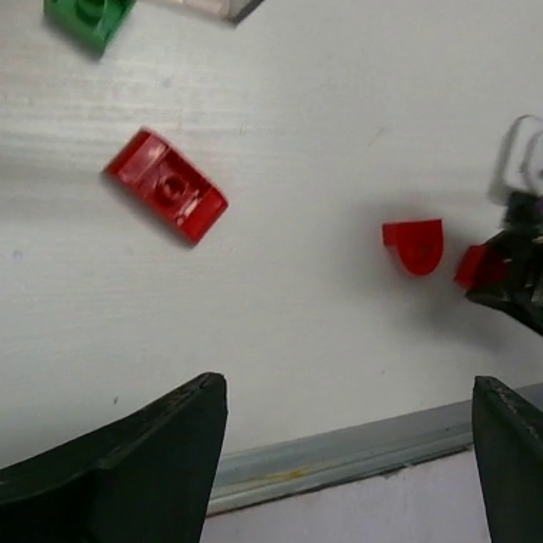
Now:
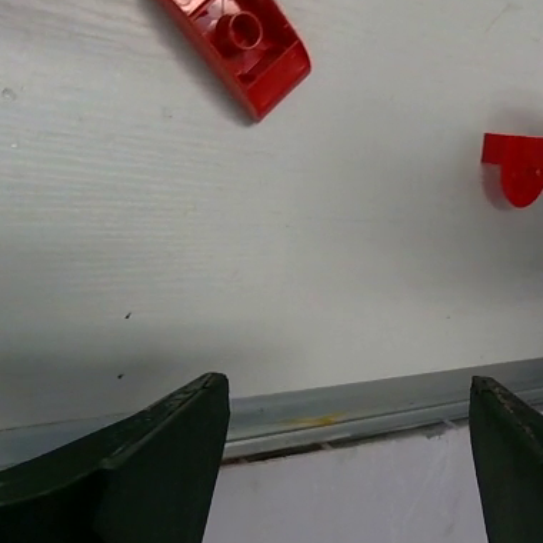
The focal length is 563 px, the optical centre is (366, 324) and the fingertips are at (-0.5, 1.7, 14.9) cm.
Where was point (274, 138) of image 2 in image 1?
[210, 254]
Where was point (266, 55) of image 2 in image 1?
[192, 200]
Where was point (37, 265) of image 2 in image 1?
[45, 369]
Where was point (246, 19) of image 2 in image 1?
[175, 179]
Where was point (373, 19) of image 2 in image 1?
[272, 159]
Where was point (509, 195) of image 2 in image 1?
[410, 267]
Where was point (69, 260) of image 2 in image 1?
[68, 363]
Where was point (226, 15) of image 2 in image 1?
[161, 178]
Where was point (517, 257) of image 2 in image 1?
[433, 315]
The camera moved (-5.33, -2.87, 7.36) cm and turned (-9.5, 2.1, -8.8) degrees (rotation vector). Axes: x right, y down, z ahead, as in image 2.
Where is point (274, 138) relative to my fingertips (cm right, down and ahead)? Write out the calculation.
Same point in image 1: (210, 254)
Lens distortion: small
Corrected for the turn = (210, 254) rotated by (9.5, -2.1, 8.8) degrees = (202, 129)
Shift in x = 202 − 274 = -72 px
Pixels from centre = 202 − 366 = -164 px
Depth = (focal length × move right − pixels from centre × move ahead) ÷ shift = (563 × (-5.33) − (-164) × 7.36) ÷ (-72) = (-3000.79 − (-1207.04)) ÷ (-72) = -1793.75 ÷ (-72) = 24.9 cm
Right of the camera = (x − centre x) × depth ÷ focal length = (274 − 366) × 24.9 ÷ 563 = -4.1 cm
Down from the camera = (y − centre y) × depth ÷ focal length = (138 − 324) × 24.9 ÷ 563 = -8.2 cm
From the fingertips = (right, down, depth) − fingertips = (-4.1, -8.2, 24.9) − (-0.5, 1.7, 14.9) = (-3.6, -9.9, 10.0) cm
Between the fingers? no
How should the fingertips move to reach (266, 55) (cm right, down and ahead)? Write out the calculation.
Same point in image 1: (192, 200)
Lens distortion: small
Corrected for the turn = (192, 200) rotated by (9.5, -2.1, 8.8) degrees = (189, 66)
Shift in x = 189 − 266 = -77 px
Pixels from centre = 189 − 366 = -177 px
Depth = (focal length × move right − pixels from centre × move ahead) ÷ shift = (563 × (-5.33) − (-177) × 7.36) ÷ (-77) = (-3000.79 − (-1302.72)) ÷ (-77) = -1698.07 ÷ (-77) = 22.1 cm
Right of the camera ≈ -4.0 cm
Down from the camera ≈ -10.7 cm
From the fingertips = (right, down, depth) − fingertips = (-4.0, -10.7, 22.1) − (-0.5, 1.7, 14.9) = (-3.5, -12.4, 7.2) cm
Between the fingers? no
